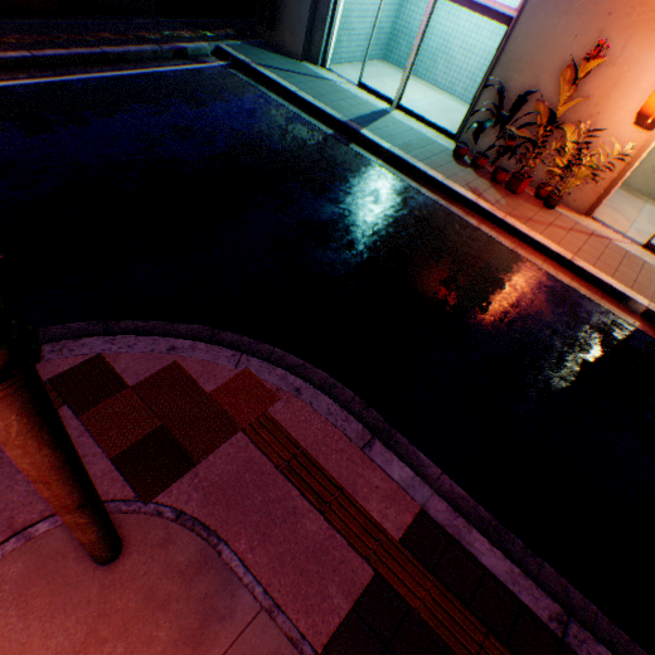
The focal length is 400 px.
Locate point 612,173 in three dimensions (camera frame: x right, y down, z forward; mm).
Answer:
(5425, -2937, 8057)

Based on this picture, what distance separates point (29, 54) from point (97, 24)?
258 cm

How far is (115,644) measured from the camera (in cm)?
250

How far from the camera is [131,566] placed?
279cm

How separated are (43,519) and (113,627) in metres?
0.93

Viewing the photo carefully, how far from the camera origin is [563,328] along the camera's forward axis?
20.9ft

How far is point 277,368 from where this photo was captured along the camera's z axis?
424 centimetres

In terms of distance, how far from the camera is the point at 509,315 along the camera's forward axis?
6.23m

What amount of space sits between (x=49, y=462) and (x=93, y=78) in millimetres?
9160

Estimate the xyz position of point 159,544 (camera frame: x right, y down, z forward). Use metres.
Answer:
(-1.26, 1.63, 2.92)

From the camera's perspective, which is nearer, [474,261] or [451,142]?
[474,261]

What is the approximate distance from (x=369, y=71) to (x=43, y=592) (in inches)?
527

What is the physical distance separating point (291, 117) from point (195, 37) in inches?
156

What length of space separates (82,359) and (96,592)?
2.00m

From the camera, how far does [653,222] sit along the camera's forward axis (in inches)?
373

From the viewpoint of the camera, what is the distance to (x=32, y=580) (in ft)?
8.50

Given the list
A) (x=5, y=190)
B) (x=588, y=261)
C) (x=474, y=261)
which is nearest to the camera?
(x=5, y=190)

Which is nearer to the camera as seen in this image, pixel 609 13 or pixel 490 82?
pixel 609 13

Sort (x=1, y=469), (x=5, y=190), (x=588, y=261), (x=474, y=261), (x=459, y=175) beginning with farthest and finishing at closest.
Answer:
(x=459, y=175) → (x=588, y=261) → (x=474, y=261) → (x=5, y=190) → (x=1, y=469)

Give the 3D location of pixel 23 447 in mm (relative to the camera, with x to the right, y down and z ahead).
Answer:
(-1075, 426, 1360)

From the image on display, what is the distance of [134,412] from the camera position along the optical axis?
3515 mm

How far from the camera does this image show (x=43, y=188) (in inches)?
215

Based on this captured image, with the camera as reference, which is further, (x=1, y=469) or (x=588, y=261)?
(x=588, y=261)
